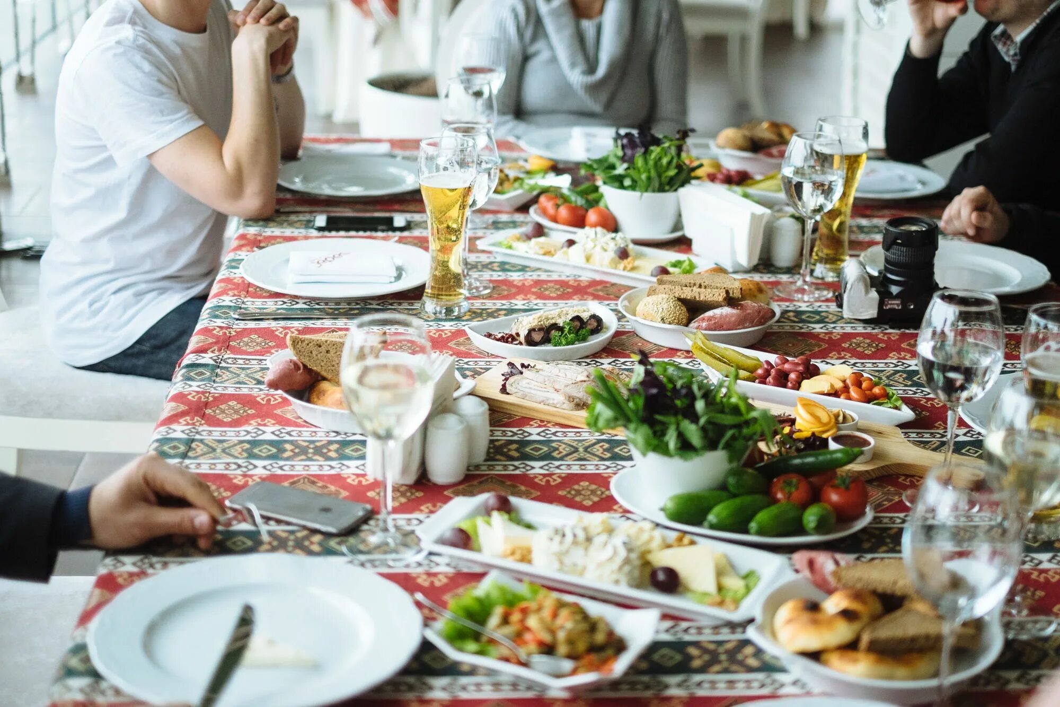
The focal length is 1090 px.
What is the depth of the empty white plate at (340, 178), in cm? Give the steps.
Endpoints: (278, 175), (417, 175)
Real size ≈ 30.9 cm
Size in pixels = 417 − 278 = 139 px
Depth = focal length × real size / size in pixels = 1090 × 30.9 / 139 = 242.3 cm
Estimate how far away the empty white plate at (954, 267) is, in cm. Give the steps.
Endpoints: (865, 250), (1050, 279)
Real size ≈ 33.0 cm
Size in pixels = √((1050 − 865)² + (279 − 250)²) = 187 px
Depth = focal length × real size / size in pixels = 1090 × 33.0 / 187 = 192.4 cm
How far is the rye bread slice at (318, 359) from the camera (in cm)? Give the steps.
Endpoints: (287, 343), (344, 343)
Real size ≈ 6.9 cm
Size in pixels = 344 − 287 = 57 px
Depth = focal length × real size / size in pixels = 1090 × 6.9 / 57 = 131.9 cm
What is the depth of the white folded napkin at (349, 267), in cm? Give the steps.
Endpoints: (288, 267), (396, 267)
Real size ≈ 17.3 cm
Size in pixels = 396 − 288 = 108 px
Depth = focal length × real size / size in pixels = 1090 × 17.3 / 108 = 174.6 cm
